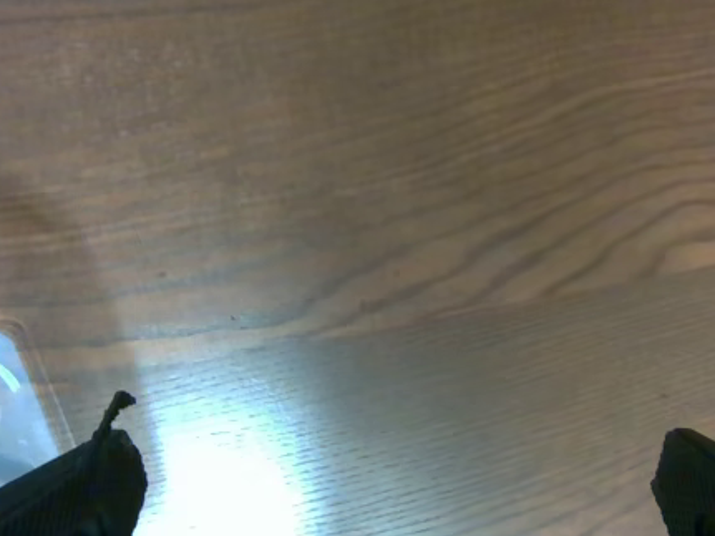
In camera coordinates, pixel (389,199) has a depth of 31.7 cm.
Seen from the camera, pixel (662,90) lies at a depth of 31.7 cm.
The distance of pixel (316,400) from pixel (55,440) is about 15.3 cm.
The camera sees pixel (55,440) at a depth of 32.5 cm.
Relative to the camera, pixel (599,97) sits at a depth of 31.5 cm.
From the viewpoint of this photo, pixel (442,135) is 31.3 cm away.
